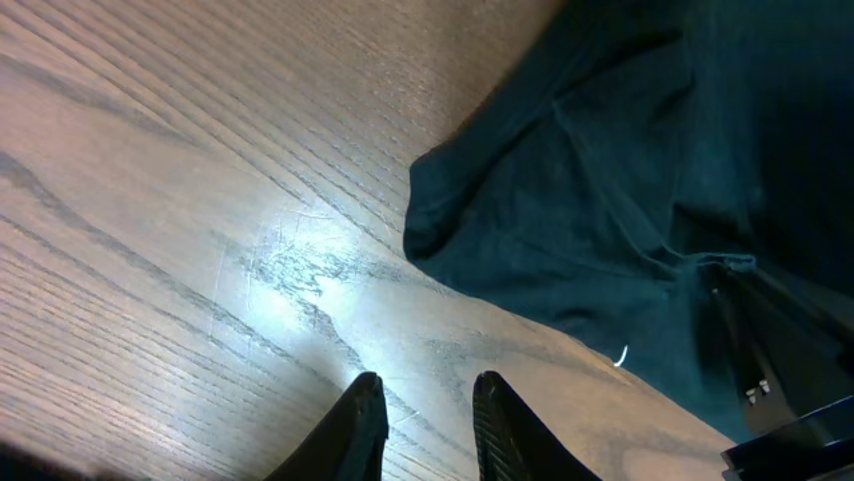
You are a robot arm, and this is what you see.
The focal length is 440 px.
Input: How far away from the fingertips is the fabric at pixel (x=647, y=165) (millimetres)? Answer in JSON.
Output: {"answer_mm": 170}
